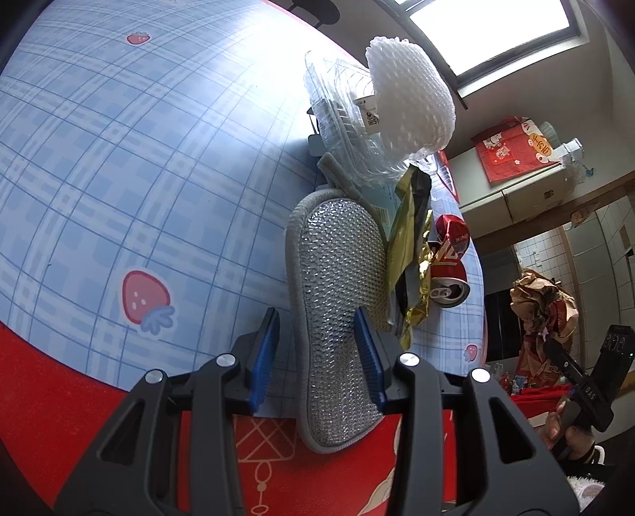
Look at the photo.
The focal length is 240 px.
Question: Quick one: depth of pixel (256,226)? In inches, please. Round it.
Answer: 6 inches

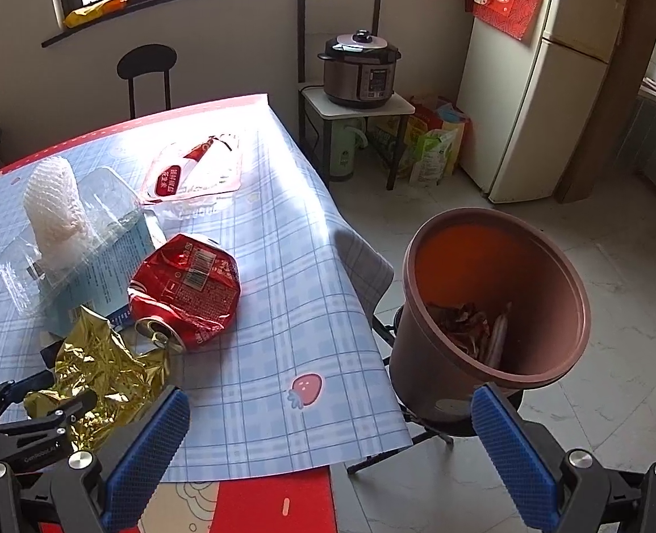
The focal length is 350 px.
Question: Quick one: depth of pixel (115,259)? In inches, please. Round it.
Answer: 13 inches

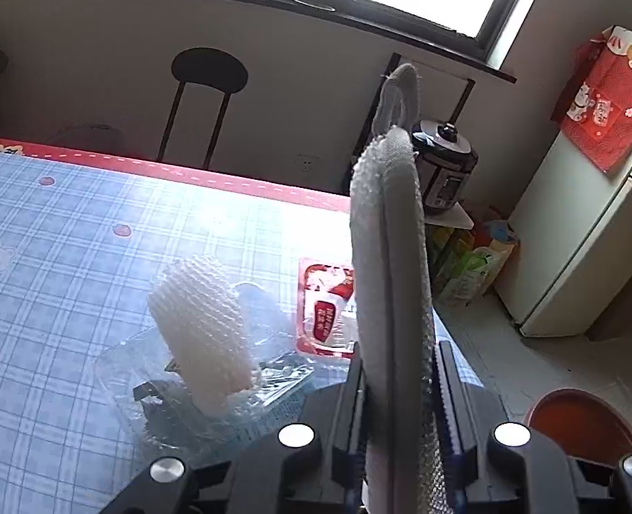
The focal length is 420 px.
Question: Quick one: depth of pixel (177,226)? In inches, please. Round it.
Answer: 22 inches

